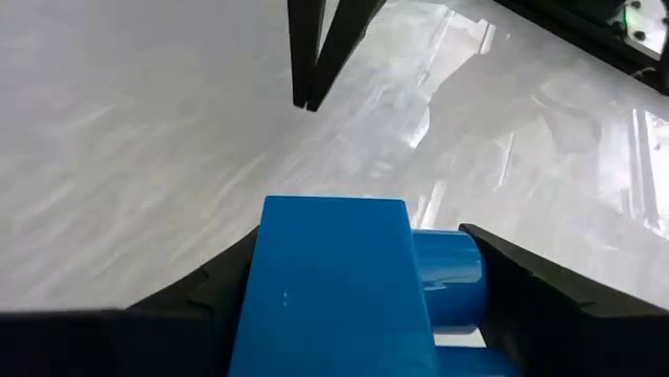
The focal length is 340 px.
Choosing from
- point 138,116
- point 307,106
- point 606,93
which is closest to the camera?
point 307,106

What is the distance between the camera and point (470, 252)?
0.084m

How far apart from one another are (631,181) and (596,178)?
0.086 feet

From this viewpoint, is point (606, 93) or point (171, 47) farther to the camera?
point (606, 93)

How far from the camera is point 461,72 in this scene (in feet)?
0.706

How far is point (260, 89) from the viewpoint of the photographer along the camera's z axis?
17.0 centimetres

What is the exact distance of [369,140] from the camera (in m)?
0.170

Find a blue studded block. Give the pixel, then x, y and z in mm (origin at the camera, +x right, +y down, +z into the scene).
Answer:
(335,283), at (0, 19, 68)

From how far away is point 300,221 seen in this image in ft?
0.267

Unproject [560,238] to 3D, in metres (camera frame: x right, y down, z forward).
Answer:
(0.113, 0.024, 0.166)

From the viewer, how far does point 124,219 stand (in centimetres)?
12.4

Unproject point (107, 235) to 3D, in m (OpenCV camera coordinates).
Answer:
(-0.080, 0.016, 0.120)

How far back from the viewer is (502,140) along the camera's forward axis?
7.53 inches

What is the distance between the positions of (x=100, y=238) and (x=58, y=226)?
0.015 meters

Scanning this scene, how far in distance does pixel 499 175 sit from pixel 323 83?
0.375 ft

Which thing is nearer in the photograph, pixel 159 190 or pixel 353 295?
pixel 353 295

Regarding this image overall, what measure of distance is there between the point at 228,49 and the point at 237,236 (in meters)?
0.106

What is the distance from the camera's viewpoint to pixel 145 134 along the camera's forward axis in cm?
14.3
